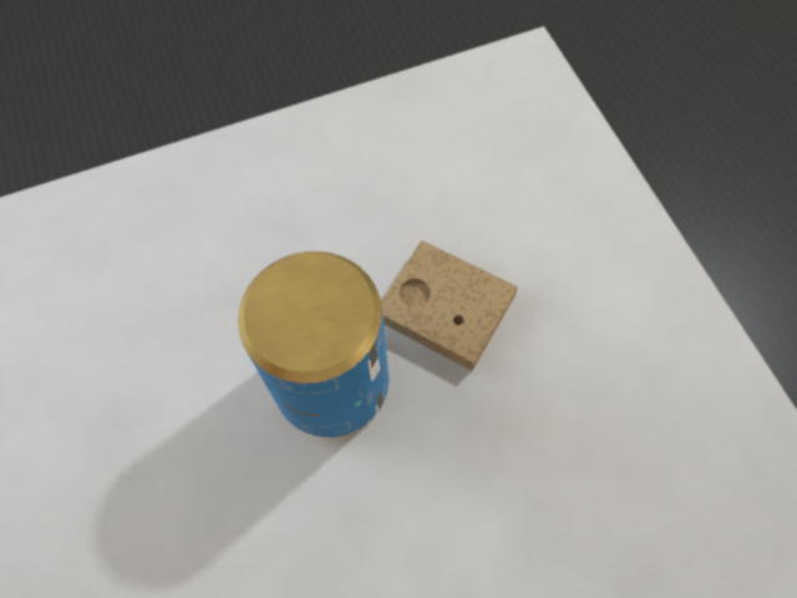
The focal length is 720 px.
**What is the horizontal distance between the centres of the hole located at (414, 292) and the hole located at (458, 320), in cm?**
3.4 centimetres

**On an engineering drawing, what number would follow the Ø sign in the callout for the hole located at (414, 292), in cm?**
2.1 centimetres

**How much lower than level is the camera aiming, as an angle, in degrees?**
64 deg

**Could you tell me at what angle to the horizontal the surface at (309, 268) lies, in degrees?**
0 deg

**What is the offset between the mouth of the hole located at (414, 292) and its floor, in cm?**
0.4 centimetres

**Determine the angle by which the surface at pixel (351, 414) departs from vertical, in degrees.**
0 deg

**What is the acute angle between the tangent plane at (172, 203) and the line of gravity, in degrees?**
90 deg

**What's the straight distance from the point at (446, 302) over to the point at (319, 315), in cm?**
12.9 centimetres

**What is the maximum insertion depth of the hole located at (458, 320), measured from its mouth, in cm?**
0.8 centimetres

